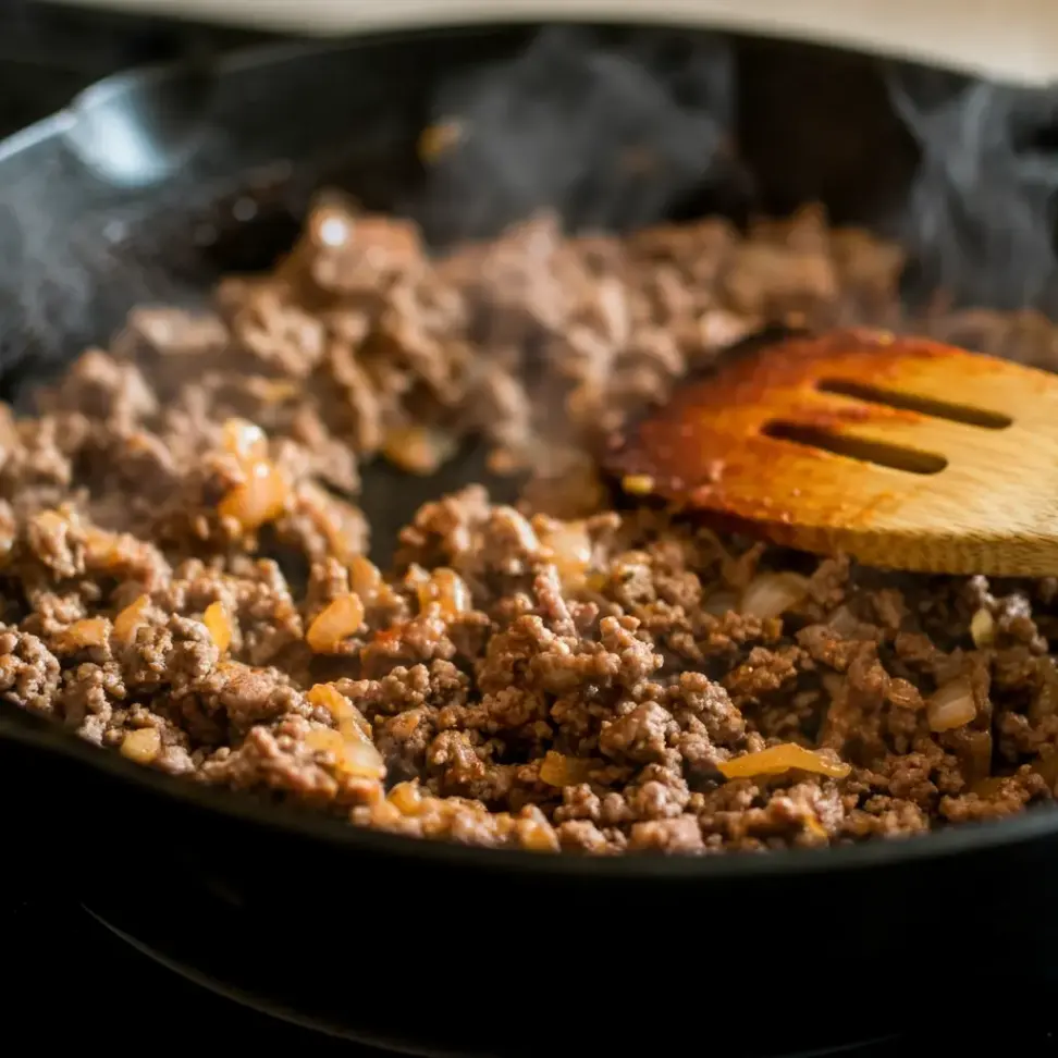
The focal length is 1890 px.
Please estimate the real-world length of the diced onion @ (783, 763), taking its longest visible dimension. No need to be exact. around 22 mm
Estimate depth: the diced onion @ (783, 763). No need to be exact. around 318 mm
